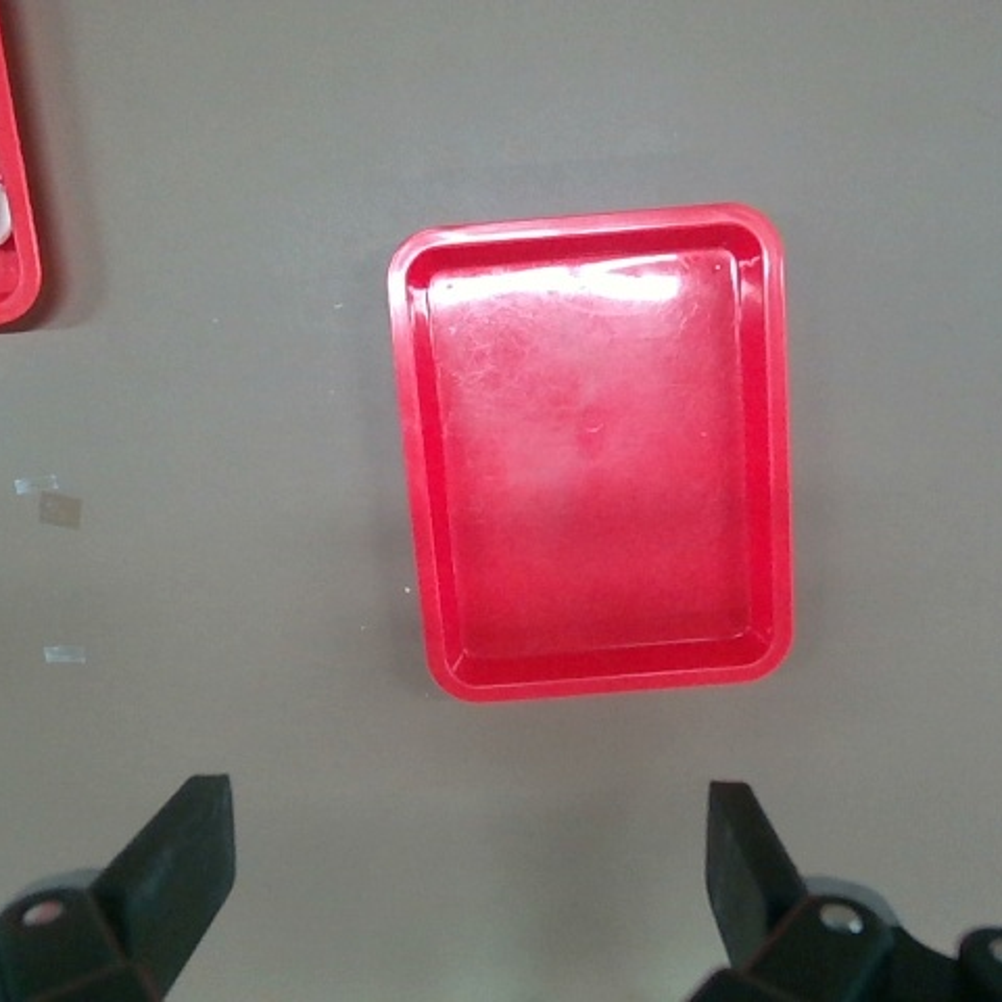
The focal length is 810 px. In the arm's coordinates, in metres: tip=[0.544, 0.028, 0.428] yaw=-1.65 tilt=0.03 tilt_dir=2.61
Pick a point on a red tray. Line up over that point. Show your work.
Red tray: pixel (593, 360)
Where the gripper would land: (517, 503)
Offset right in the image ≈ 0.055 m
Offset up in the image ≈ 0.103 m
Image right, in the arm's axes = (cos(yaw), sin(yaw)) = (cos(-1.65), sin(-1.65)) = (-0.079, -0.997)
Image up, in the arm's axes = (-sin(yaw), cos(yaw)) = (0.997, -0.079)
Move = offset right × image right + offset up × image up = 0.055 × (-0.079, -0.997) + 0.103 × (0.997, -0.079) = (0.098, -0.063) m
Target = tip + move = (0.544, 0.028) + (0.098, -0.063) = (0.642, -0.035) m
Length of the move = √(0.098² + (-0.063)²) = 0.117 m
Lined up already (within 0.02 m)? 0.117 ≥ 0.02, so no
